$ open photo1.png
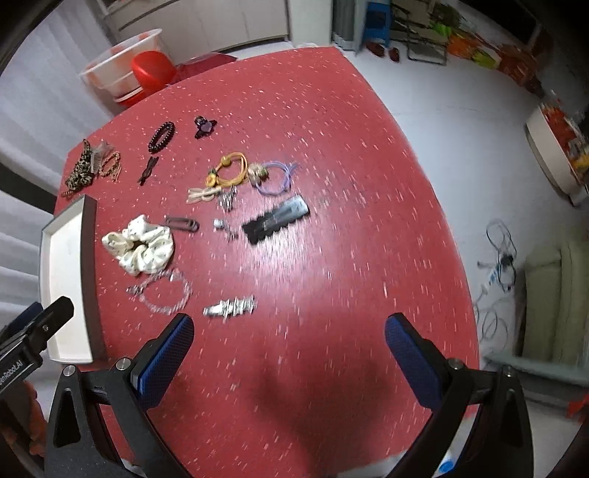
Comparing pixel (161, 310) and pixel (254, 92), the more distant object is pixel (254, 92).
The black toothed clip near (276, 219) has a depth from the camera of 26.6 centimeters.
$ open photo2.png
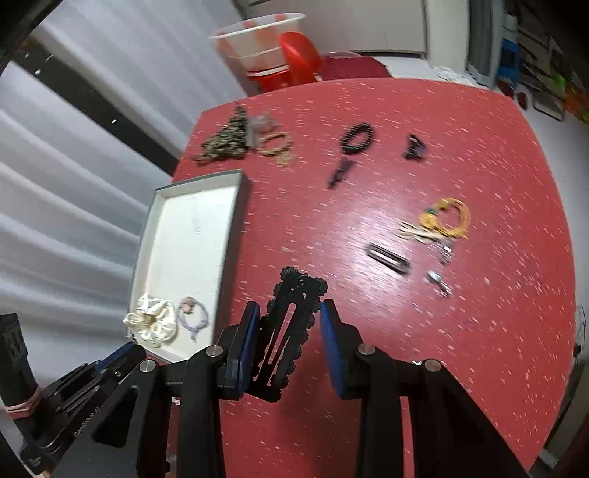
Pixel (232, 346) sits 7.6 centimeters from the camera.
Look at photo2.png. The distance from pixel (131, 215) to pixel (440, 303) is 65.7 centimeters.
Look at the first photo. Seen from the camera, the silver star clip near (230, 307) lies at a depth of 24.7 centimeters.
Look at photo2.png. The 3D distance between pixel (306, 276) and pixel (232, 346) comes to 6.2 centimeters.
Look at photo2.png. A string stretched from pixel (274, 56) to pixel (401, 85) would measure 78.9 centimeters.
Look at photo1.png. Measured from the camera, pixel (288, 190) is 27.7 centimeters away.
